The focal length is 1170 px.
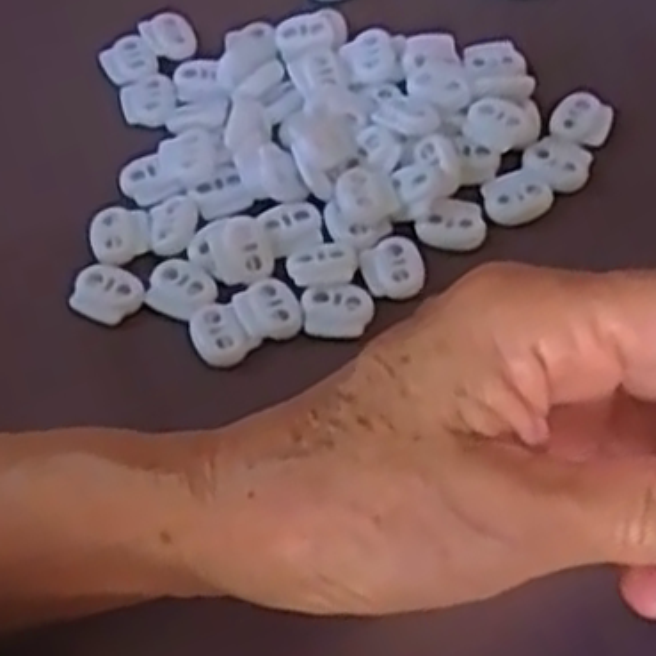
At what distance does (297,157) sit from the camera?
1.261 ft

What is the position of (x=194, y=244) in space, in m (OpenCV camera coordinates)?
(-0.043, -0.027, 0.376)

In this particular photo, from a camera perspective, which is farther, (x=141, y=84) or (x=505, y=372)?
(x=141, y=84)

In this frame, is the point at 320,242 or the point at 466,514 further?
the point at 320,242

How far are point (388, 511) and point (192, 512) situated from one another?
43mm

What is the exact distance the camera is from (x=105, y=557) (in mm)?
252

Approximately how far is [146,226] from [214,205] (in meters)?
0.024

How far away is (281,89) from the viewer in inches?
16.22

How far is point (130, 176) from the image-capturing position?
1.295ft

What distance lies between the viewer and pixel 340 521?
0.229 meters

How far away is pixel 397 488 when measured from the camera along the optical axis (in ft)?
0.753

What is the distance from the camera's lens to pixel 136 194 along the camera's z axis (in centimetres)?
39.5

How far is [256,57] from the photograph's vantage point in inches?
16.41

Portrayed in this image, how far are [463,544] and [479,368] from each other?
0.035 metres

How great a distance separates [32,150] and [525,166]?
2.250 ft

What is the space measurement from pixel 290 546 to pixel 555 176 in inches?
7.98

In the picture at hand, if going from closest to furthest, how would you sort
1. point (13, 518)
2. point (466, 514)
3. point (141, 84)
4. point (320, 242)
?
point (466, 514) < point (13, 518) < point (320, 242) < point (141, 84)

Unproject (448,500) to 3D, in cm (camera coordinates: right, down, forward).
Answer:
(2.4, 3.4, 22.9)

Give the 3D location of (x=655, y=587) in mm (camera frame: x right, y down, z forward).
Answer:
(74, 59, 265)

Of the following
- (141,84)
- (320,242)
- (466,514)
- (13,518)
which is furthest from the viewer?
(141,84)

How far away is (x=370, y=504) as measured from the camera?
228 mm

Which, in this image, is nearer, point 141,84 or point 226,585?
point 226,585
